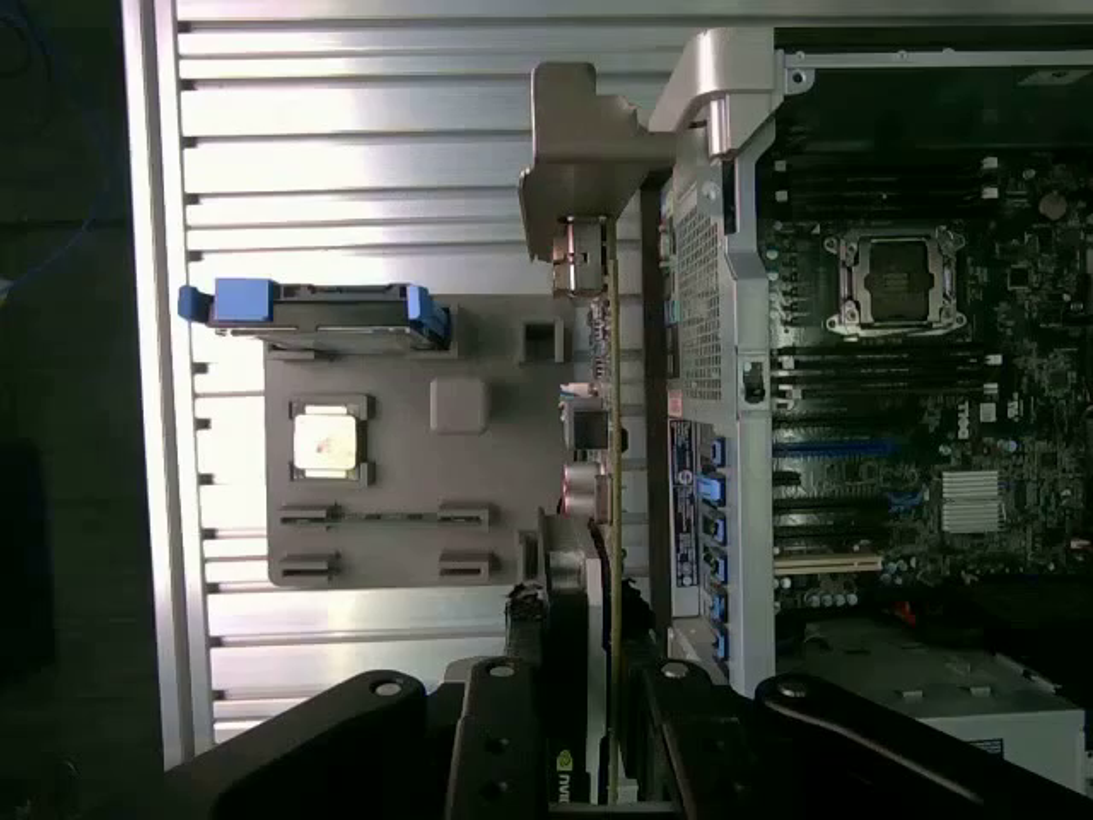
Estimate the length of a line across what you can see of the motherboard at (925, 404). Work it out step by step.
True size ≈ 22.6 cm
Edges: (925, 156), (925, 583)
Size in pixels = 583 - 156 = 427 px
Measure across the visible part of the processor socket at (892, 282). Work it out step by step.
True size ≈ 6.1 cm
Edges: (841, 283), (956, 281)
Size in pixels = √((956 - 841)² + (283 - 281)²) = 115 px
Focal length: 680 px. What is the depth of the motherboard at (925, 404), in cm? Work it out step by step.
Depth = focal length · true size / size in pixels = 680 · 22.6 / 427 = 36.0 cm
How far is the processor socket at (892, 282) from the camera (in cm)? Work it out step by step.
Depth = focal length · true size / size in pixels = 680 · 6.1 / 115 = 36.1 cm
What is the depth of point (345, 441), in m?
0.355
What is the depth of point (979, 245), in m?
0.351
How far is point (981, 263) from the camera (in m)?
0.351
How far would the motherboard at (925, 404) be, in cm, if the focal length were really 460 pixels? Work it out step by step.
Depth = focal length · true size / size in pixels = 460 · 22.6 / 427 = 24.3 cm
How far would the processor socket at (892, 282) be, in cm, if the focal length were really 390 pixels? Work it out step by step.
Depth = focal length · true size / size in pixels = 390 · 6.1 / 115 = 20.7 cm
